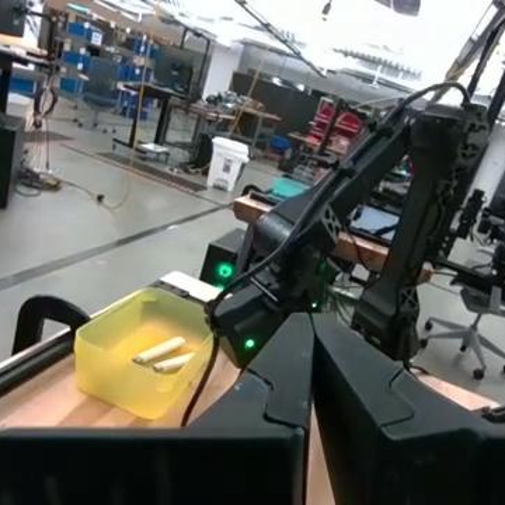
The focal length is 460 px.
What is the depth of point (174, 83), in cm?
547.6
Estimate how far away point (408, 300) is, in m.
0.62
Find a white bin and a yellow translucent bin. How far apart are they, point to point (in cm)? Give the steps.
White bin: pixel (229, 152), depth ≈ 535.1 cm
Yellow translucent bin: pixel (153, 316), depth ≈ 67.8 cm
Gap in the image plane ≈ 135.0 cm
Depth gap = 535.1 - 67.8 = 467.3 cm
Total distance = sqrt(gap in the image plane^2 + depth gap^2) = sqrt(135.0^2 + 467.3^2) = 486.4 cm
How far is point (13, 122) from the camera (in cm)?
325.6
